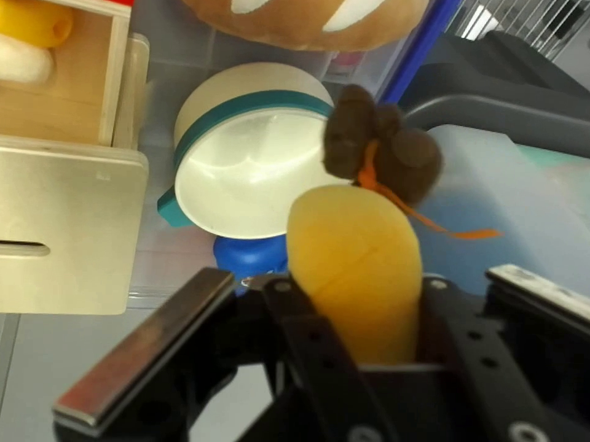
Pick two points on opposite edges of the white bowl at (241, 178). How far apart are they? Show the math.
Actual size ≈ 13.1 cm
Edge pixels: (243, 238), (281, 64)
Size in the image = √((281 − 243)² + (238 − 64)²) = 178 px
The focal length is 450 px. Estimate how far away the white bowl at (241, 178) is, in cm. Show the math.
Distance = focal length × actual size / size in the image = 450 × 13.1 / 178 = 33.1 cm
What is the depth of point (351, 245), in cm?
13.4
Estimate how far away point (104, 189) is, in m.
0.215
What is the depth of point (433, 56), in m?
0.526
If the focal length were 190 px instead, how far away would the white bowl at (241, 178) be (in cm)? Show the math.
Distance = focal length × actual size / size in the image = 190 × 13.1 / 178 = 14.0 cm
